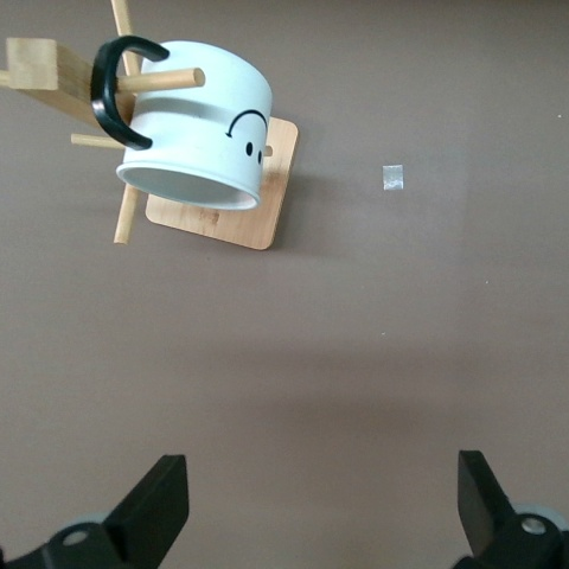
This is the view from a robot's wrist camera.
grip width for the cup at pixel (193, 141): 0.098 meters
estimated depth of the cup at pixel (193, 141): 0.264 meters
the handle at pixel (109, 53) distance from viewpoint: 0.241 meters
